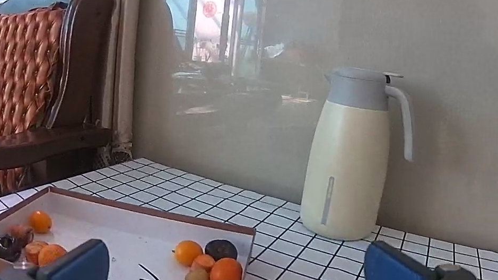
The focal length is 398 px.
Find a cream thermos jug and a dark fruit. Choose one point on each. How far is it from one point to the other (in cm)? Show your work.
Cream thermos jug: pixel (346, 161), depth ≈ 59.2 cm
Dark fruit: pixel (220, 249), depth ≈ 51.1 cm
Offset in the image plane ≈ 22.0 cm
Depth offset = 59.2 - 51.1 = 8.1 cm
Total distance = √(offset in the image plane² + depth offset²) = √(22.0² + 8.1²) = 23.4 cm
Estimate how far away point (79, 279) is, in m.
0.107
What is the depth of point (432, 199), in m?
0.663
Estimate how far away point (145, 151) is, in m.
0.981
